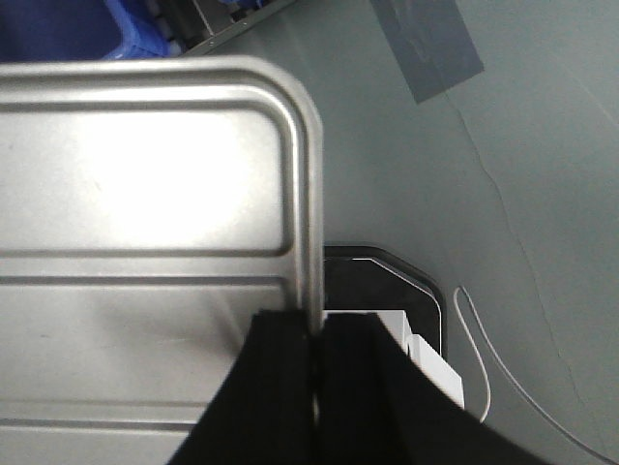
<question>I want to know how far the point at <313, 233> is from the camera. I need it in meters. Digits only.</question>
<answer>0.122</answer>
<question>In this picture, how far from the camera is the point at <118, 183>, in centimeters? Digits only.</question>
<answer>11.8</answer>
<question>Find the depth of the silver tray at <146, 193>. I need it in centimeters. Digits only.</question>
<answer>11.8</answer>
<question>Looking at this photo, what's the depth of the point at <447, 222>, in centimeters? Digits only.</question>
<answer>94.7</answer>
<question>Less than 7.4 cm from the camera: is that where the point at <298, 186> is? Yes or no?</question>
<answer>no</answer>
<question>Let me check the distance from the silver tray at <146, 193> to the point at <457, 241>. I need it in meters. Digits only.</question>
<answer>0.911</answer>
